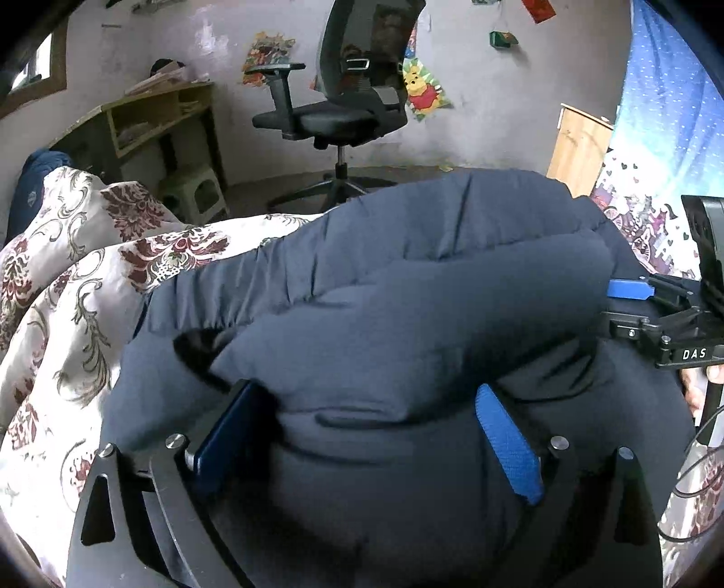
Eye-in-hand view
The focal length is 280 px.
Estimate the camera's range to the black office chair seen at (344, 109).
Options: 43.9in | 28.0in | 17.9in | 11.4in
28.0in

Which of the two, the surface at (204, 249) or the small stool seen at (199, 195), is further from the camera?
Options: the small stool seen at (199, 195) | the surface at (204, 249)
the small stool seen at (199, 195)

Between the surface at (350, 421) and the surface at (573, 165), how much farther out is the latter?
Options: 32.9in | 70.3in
32.9in

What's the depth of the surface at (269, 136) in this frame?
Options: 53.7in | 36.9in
53.7in

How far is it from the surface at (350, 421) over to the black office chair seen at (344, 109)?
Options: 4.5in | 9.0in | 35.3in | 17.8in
35.3in

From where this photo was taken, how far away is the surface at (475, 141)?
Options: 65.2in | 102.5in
65.2in

